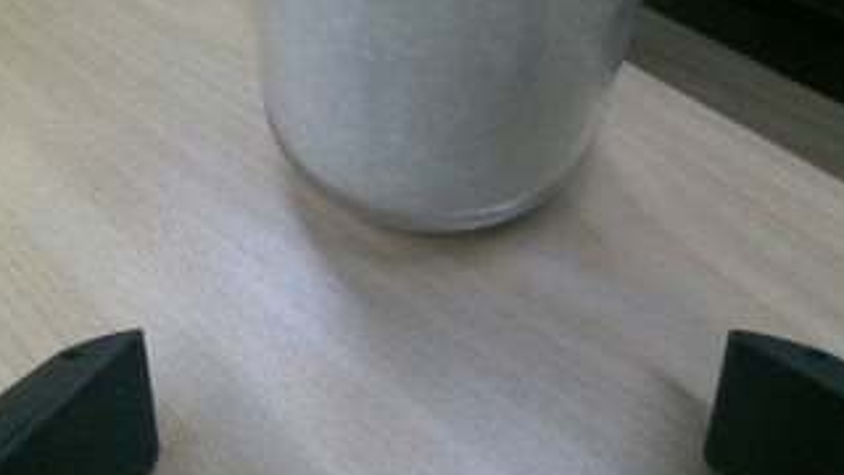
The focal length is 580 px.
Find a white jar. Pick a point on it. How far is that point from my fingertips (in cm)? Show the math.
Where the fingertips would meet: at (424, 347), depth ~ 11.2 cm
White jar: at (441, 104), depth ~ 11.2 cm
Ahead = object depth - fingertip depth = 11.2 - 11.2 = 0.0 cm
Right of the fingertips ~ 0.3 cm
Down from the fingertips ~ -4.7 cm
Straight-line distance = sqrt(ahead**2 + right**2 + down**2) = sqrt(0.0**2 + 0.3**2 + (-4.7)**2) = 4.7 cm
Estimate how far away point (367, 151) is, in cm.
12.6
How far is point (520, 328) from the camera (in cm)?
13.9
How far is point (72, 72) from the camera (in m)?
0.180
